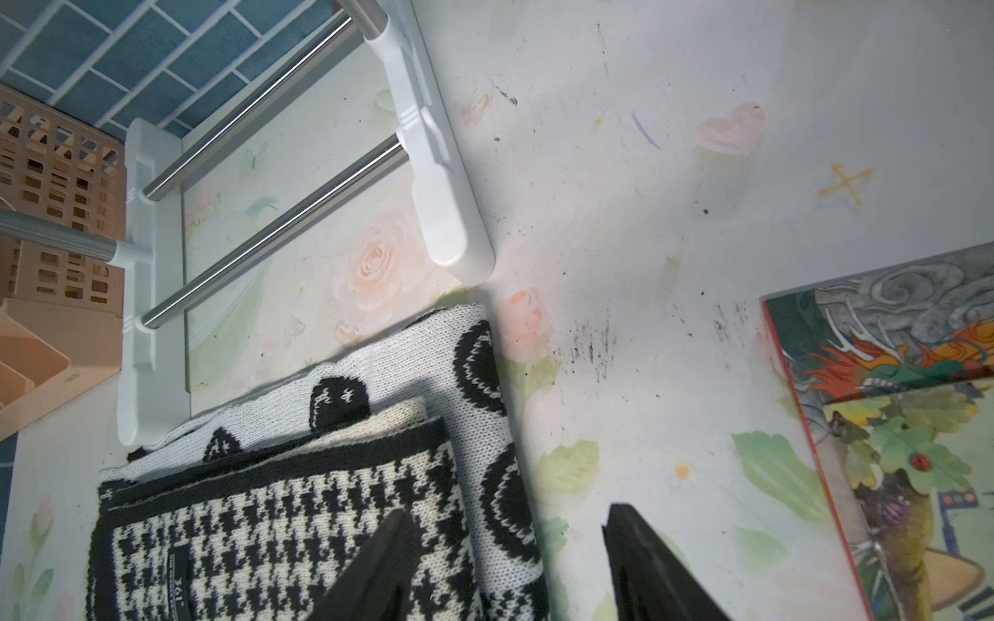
1. Putting the colourful book near (x=887, y=403) into the spot the black-and-white houndstooth scarf near (x=279, y=538) currently occupies means moving it which way in the image, left or right?
Left
2. The colourful book near (x=887, y=403) would linger in the frame longest under a pan in which direction, right or left?
Right
